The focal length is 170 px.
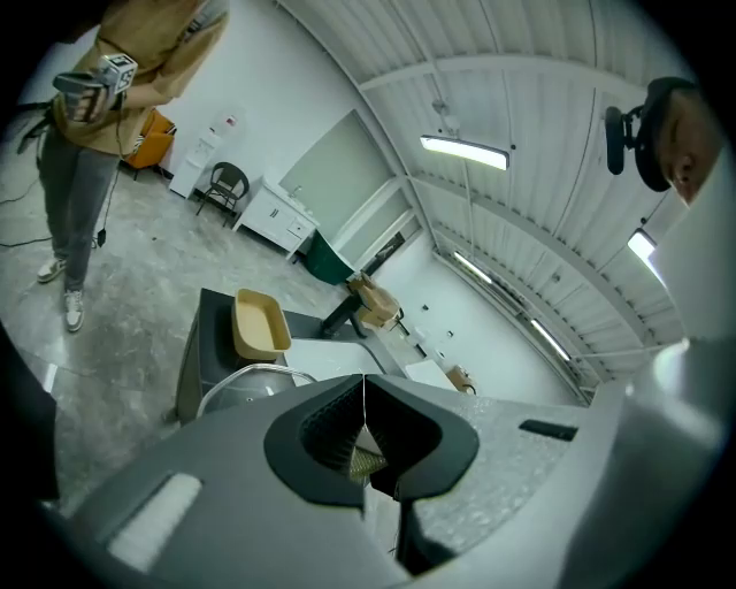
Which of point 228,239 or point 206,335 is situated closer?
point 206,335

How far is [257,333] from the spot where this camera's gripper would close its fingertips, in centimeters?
34.7

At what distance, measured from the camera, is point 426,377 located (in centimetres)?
162.4

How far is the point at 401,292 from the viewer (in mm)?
5486

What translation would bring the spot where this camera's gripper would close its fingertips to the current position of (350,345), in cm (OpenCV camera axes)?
(-6.9, 16.8, 55.2)

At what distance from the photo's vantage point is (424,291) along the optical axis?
16.843 feet

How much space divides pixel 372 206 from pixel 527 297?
3718 millimetres

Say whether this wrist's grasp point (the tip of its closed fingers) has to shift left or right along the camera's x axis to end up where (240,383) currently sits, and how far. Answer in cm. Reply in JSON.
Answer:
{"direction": "left", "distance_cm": 21.9}

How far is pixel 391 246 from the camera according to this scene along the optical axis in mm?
4746

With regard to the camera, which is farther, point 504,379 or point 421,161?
point 504,379

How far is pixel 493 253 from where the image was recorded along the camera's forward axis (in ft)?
10.322

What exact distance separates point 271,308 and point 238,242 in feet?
6.937

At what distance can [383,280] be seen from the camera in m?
5.040

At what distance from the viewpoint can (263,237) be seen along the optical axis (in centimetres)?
254.1

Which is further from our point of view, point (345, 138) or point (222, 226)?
point (345, 138)

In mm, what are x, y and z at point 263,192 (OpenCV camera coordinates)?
(-1302, -1244, 1871)

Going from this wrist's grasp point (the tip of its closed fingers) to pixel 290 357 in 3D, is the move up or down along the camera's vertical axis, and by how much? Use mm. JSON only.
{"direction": "down", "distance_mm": 110}

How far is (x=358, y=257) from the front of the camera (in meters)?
4.320

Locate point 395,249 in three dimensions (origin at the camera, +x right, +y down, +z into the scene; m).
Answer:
(0.842, -1.161, 4.851)

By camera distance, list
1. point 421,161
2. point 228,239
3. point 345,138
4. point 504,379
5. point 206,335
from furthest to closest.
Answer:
point 504,379, point 421,161, point 345,138, point 228,239, point 206,335

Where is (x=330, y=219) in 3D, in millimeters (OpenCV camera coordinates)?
(-688, -1391, 3249)

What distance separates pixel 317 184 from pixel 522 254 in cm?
372.0

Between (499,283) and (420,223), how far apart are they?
101.78 inches

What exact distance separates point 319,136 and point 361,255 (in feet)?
9.114

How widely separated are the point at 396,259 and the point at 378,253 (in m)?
0.512

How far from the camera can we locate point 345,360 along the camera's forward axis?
0.568 metres

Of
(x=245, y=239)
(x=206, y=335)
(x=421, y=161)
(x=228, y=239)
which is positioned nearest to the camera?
(x=206, y=335)
